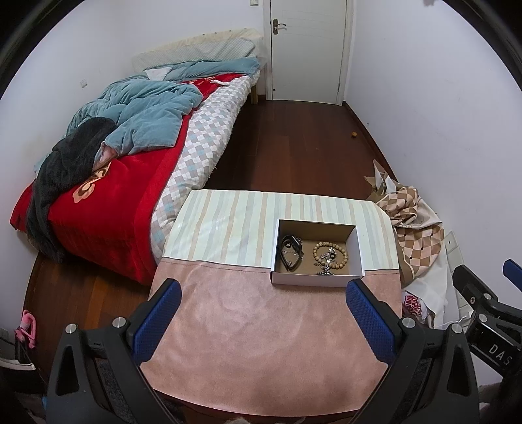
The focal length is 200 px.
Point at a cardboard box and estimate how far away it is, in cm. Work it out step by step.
Position in the image: (312, 233)
Edges: (316, 286), (320, 222)
Apparent span = sqrt((320 - 316)**2 + (286 - 222)**2) = 64 px
Real span ~ 13.5 cm
Depth = focal length * real span / apparent span = 200 * 13.5 / 64 = 42.2 cm
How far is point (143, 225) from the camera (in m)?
0.457
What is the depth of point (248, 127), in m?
1.662
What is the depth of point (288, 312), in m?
0.370
